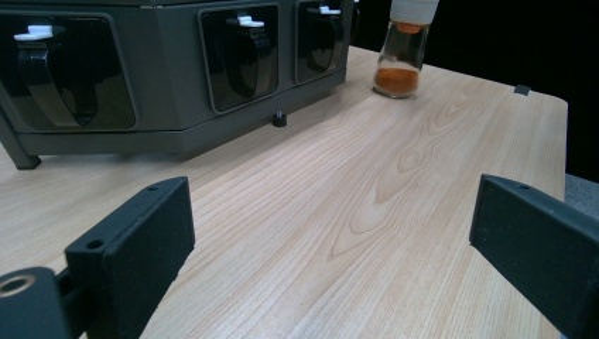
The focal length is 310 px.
Give the depth of the spot at column 287, row 274 relative to the camera. (in cm) Number only.

19.7

Compute the norm of the vector from the spot at column 410, row 194 to the spot at column 48, row 249. (in cm) Number only.

27.8

Please compute the straight-line distance between the spot at column 400, row 91 and the spot at column 312, row 30. (in cm) Number only.

18.5

Is the spot at column 312, row 30 in excess of 70 cm from the lens? Return a boolean.

false

Between the spot at column 287, row 274 and the spot at column 336, row 141, how far is it? (in cm) Number only.

19.1

Is distance camera to the spot at column 336, row 141 smaller than 50 cm? Return a boolean.

true

